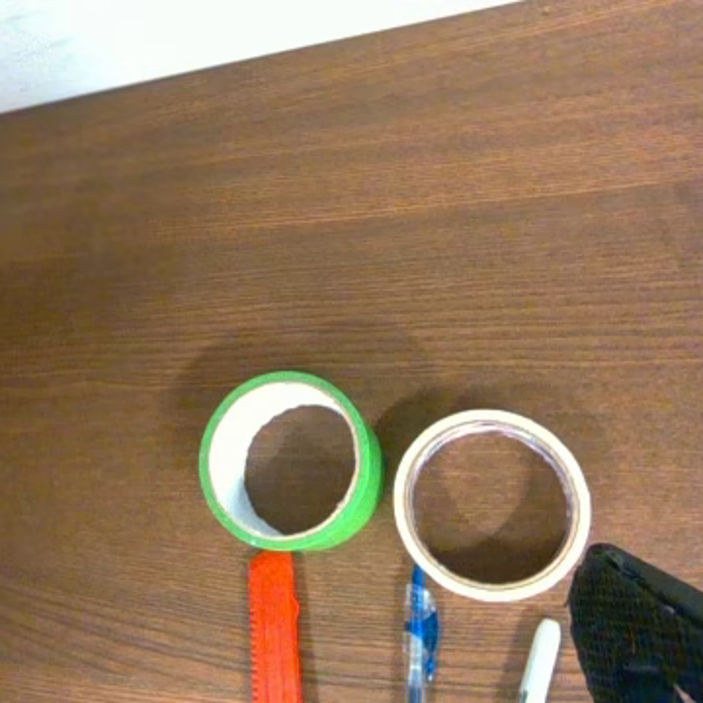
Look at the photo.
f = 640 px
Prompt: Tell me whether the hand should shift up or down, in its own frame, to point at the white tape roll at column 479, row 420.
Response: Down

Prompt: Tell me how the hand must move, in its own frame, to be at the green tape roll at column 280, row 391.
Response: Right 6 mm, down 100 mm, forward 232 mm

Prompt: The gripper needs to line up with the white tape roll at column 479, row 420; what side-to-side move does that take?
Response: Right 108 mm

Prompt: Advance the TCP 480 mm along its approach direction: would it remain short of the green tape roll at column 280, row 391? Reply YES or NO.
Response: NO

